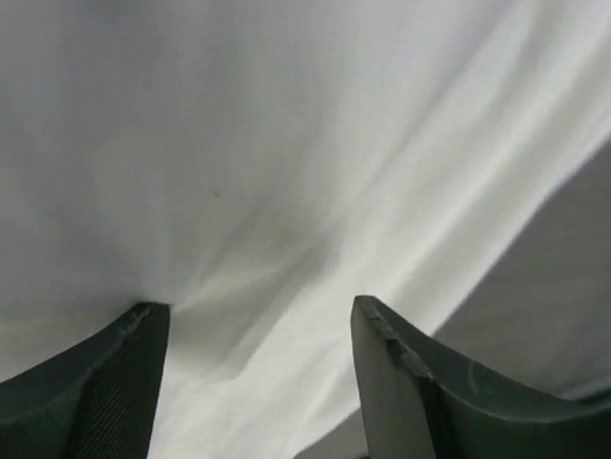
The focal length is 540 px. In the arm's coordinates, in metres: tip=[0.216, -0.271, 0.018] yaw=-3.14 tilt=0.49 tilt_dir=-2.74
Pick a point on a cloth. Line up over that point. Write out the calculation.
Cloth: at (249, 117)
Where the gripper would land: (246, 279)
Gap right in the picture ≈ 0.001 m
Gap up in the picture ≈ 0.052 m
Picture right, in the arm's axes = (cos(yaw), sin(yaw)) = (cos(-3.14), sin(-3.14)) = (-1.000, -0.002)
Picture up, in the arm's axes = (-sin(yaw), cos(yaw)) = (0.002, -1.000)
Move = gap right · picture right + gap up · picture up = 0.001 · (-1.000, -0.002) + 0.052 · (0.002, -1.000) = (-0.001, -0.052) m
Goal = tip + move = (0.216, -0.271) + (-0.001, -0.052) = (0.215, -0.323) m
Length of the move = √((-0.001)² + (-0.052)²) = 0.052 m
Already lined up (within 0.02 m)? 0.052 ≥ 0.02, so no
